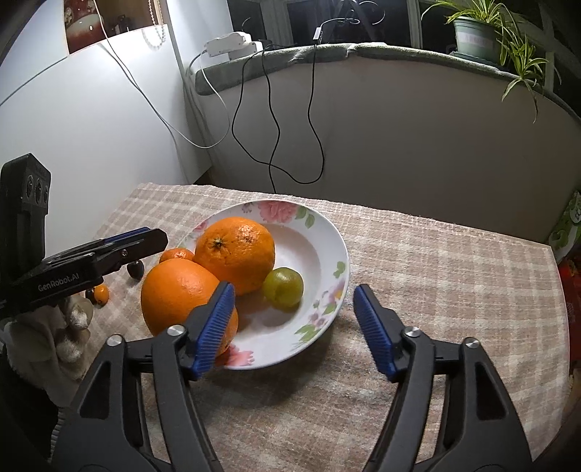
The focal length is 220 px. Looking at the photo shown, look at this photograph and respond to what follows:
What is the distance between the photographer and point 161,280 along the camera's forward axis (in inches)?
4.78

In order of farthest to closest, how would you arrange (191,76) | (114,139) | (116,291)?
(191,76)
(114,139)
(116,291)

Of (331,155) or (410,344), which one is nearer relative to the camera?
(410,344)

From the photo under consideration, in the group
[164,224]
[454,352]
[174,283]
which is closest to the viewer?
[454,352]

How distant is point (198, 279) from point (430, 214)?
23.70 inches

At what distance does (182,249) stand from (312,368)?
0.15 m

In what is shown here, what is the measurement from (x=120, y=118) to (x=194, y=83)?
23.8 cm

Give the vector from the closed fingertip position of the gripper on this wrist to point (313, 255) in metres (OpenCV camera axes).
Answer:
(0.019, -0.013, 0.077)

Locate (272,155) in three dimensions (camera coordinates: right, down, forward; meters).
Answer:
(-0.052, -0.192, 0.558)

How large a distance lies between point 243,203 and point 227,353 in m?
0.16

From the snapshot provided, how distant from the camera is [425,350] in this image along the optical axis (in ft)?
0.20

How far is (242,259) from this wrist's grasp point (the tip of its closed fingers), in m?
0.06

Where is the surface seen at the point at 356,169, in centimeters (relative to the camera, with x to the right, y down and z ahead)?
(16.0, -15.1, 53.0)

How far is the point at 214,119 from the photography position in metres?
0.57

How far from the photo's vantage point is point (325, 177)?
0.58 meters

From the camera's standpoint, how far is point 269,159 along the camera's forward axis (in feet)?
1.93

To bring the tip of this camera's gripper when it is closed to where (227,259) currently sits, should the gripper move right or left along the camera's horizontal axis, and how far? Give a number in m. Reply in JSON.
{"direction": "left", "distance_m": 0.050}

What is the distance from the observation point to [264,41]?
17.15 inches

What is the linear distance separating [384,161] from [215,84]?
47.1cm

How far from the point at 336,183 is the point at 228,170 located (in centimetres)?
34.4

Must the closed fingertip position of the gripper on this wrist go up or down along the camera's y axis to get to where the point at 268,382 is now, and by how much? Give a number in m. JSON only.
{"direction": "down", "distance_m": 0.084}

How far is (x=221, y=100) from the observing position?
19.79 inches

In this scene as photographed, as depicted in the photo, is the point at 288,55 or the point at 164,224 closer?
the point at 164,224

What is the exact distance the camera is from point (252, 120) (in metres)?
0.52

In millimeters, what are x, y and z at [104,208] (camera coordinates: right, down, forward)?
(-433, -47, 378)

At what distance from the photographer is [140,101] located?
39.5 cm
